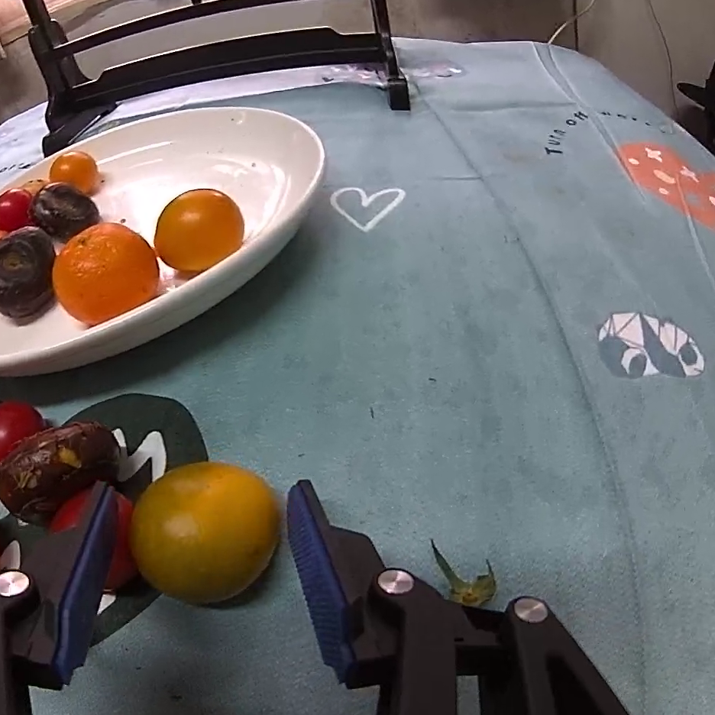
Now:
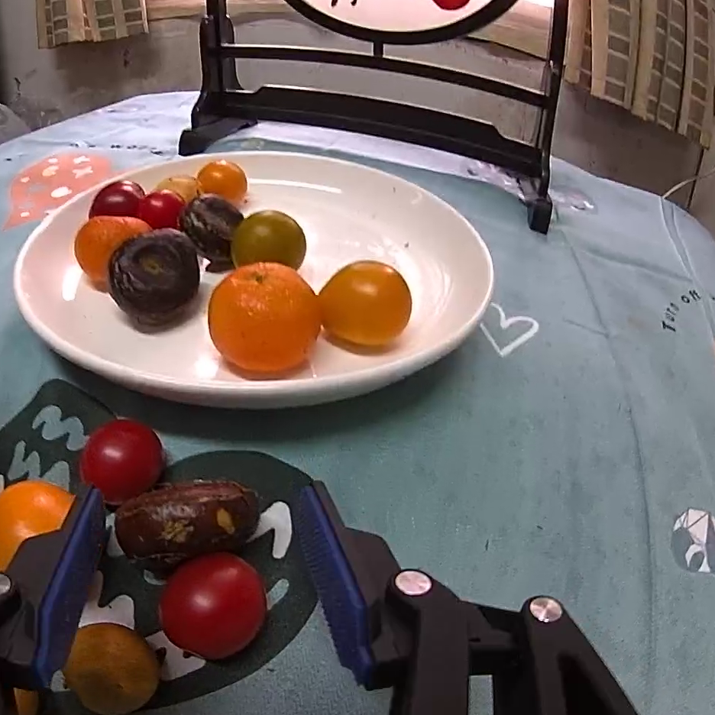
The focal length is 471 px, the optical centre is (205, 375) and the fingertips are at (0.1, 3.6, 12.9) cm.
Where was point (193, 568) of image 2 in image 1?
[61, 508]
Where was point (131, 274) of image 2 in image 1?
out of view
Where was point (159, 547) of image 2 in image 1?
[22, 497]
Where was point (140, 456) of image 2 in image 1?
[19, 429]
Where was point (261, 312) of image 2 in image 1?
[89, 270]
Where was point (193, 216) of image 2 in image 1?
[40, 206]
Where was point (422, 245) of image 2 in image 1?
[265, 159]
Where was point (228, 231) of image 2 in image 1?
[74, 211]
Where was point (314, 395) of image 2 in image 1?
[157, 324]
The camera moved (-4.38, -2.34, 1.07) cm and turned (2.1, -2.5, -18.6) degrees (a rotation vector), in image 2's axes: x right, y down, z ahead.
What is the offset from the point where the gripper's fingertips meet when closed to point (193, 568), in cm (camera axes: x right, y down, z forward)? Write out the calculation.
In image 1: (61, 508)
Lens distortion: small
Without the rotation = (61, 508) rotated by (-2.1, 2.5, 18.6) degrees = (44, 475)
Shift in x = 44 - 193 = -149 px
Pixels from centre = 44 - 205 = -161 px
Depth = (focal length · move right - pixels from centre · move ahead) / shift = (471 · (-4.38) - (-161) · 1.07) / (-149) = (-2062.98 - (-172.27)) / (-149) = -1890.71 / (-149) = 12.7 cm
Right of the camera ≈ -0.4 cm
Down from the camera ≈ 5.5 cm
From the fingertips = (right, down, depth) - fingertips = (-0.4, 5.5, 12.7) - (0.1, 3.6, 12.9) = (-0.5, 1.9, -0.2) cm
Is that point where the fingertips would close? maybe
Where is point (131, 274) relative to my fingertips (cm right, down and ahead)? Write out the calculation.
In image 1: out of view, so can't triangulate
Estimated depth ≈ 21.0 cm
Right of the camera = (x - centre x) · depth / focal length = (131 - 205) · 21.0 / 471 = -3.3 cm
Down from the camera = (y - centre y) · depth / focal length = (274 - 375) · 21.0 / 471 = -4.5 cm
From the fingertips = (right, down, depth) - fingertips = (-3.3, -4.5, 21.0) - (0.1, 3.6, 12.9) = (-3.4, -8.1, 8.1) cm
Is that point where the fingertips would close? no
